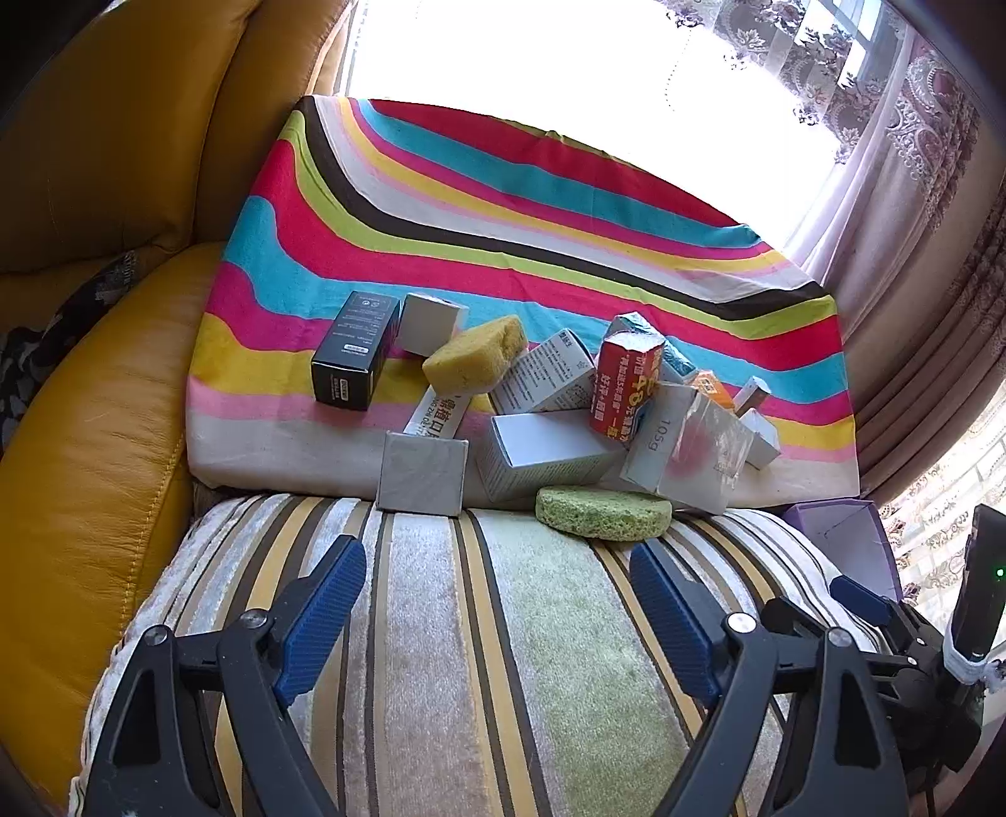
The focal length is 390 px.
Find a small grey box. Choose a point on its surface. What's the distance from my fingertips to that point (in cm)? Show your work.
Where the fingertips would meet: pixel (495, 535), depth ≈ 13.1 cm
Small grey box: pixel (420, 469), depth ≈ 19.4 cm
Forward = object depth - fingertip depth = 19.4 - 13.1 = 6.3 cm
Right of the fingertips ≈ -3.8 cm
Down from the fingertips ≈ -1.7 cm
Distance = √(forward² + right² + down²) = √(6.3² + (-3.8)² + (-1.7)²) = 7.6 cm
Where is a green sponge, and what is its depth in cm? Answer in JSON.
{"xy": [585, 511], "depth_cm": 18.1}
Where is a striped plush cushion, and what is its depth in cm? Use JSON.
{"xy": [497, 674], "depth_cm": 11.0}
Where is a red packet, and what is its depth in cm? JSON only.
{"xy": [630, 356], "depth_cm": 19.8}
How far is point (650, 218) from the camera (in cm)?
61.8
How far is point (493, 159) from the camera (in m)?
0.53
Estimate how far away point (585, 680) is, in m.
0.11
